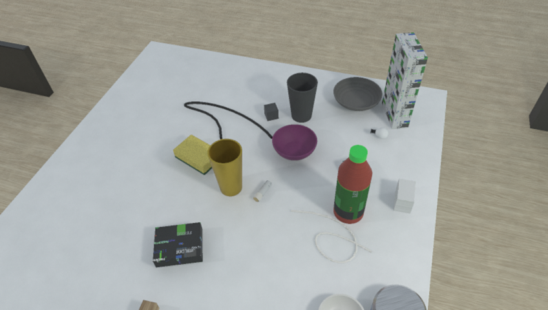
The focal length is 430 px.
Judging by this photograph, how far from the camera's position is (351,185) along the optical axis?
2.439ft

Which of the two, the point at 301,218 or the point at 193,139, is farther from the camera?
the point at 193,139

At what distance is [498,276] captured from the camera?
4.728 ft

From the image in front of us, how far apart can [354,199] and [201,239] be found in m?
0.292

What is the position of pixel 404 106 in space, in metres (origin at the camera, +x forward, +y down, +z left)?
(0.945, -0.106, -0.286)

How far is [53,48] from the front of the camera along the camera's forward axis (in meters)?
2.414

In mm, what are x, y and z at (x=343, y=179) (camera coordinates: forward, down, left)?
(748, 42, -120)

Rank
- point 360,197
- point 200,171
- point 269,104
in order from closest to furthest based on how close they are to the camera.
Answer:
point 360,197 < point 200,171 < point 269,104

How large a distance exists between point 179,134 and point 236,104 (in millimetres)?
163

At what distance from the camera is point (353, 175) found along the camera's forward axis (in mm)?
735

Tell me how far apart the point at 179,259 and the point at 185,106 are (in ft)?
1.402

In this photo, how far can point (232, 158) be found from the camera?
2.850 ft

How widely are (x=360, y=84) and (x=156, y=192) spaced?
0.559 m

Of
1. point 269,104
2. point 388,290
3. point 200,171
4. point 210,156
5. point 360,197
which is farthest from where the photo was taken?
point 269,104

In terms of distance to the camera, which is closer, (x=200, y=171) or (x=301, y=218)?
(x=301, y=218)

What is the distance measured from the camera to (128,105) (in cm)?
108.3

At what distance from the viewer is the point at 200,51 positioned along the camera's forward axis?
48.20 inches

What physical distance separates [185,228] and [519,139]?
5.280ft

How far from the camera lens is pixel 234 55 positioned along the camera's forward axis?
1206 mm

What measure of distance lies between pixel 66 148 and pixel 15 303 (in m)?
0.363

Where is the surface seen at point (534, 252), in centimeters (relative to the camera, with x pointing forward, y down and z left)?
(149.6, 33.6, -89.9)

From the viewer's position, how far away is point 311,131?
95.3 centimetres
